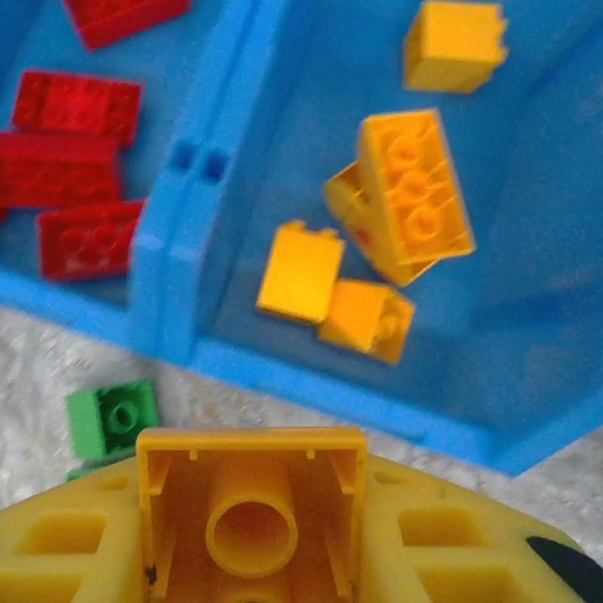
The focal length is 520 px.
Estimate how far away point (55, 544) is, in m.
0.067
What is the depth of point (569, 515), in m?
0.255
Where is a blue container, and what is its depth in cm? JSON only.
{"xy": [527, 346], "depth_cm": 20.6}
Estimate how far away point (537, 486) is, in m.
0.258
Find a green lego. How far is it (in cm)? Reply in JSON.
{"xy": [108, 418], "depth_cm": 24.1}
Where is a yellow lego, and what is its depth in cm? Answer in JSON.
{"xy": [454, 49], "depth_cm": 25.5}
